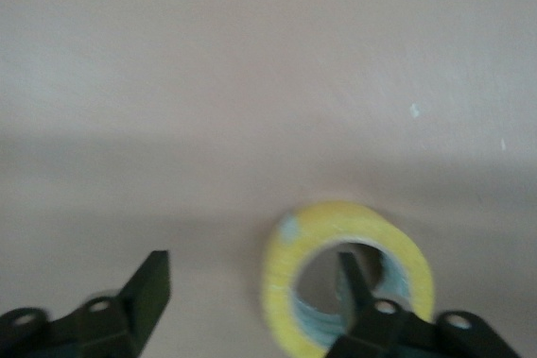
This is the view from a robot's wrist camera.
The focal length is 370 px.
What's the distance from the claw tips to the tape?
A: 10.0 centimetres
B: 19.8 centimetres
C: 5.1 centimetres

A

